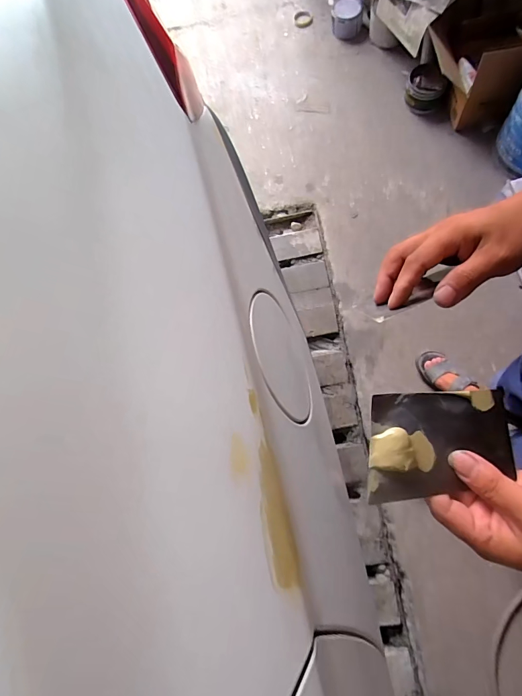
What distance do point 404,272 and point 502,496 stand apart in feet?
0.59

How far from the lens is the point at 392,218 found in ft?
4.41

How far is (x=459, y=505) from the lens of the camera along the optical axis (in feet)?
0.96

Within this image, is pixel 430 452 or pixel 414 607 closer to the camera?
pixel 430 452

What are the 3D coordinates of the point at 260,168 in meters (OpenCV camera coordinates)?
(0.011, -0.744, 1.478)

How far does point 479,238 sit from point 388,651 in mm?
1274

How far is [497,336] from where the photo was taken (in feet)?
3.60

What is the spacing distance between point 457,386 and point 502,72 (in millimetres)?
1035

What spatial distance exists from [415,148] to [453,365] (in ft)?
2.94

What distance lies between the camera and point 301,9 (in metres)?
1.65

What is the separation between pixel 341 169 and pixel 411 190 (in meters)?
0.30

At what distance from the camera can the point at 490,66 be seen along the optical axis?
101.7cm

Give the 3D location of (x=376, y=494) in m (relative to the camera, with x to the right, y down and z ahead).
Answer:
(0.084, 0.100, 0.278)

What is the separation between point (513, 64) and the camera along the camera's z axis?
1038mm

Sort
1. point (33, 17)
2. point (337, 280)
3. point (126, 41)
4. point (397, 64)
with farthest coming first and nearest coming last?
1. point (397, 64)
2. point (337, 280)
3. point (126, 41)
4. point (33, 17)

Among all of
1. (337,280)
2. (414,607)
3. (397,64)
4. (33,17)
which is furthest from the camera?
(397,64)

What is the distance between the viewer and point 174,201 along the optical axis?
1.030ft

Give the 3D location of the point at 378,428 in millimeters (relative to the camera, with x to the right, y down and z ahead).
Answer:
(90, 57, 285)

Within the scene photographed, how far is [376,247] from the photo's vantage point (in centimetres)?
133.2

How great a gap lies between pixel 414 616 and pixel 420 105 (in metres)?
1.73

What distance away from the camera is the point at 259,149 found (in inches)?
58.87

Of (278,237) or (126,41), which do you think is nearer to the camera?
(126,41)

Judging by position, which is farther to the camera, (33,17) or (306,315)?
(306,315)
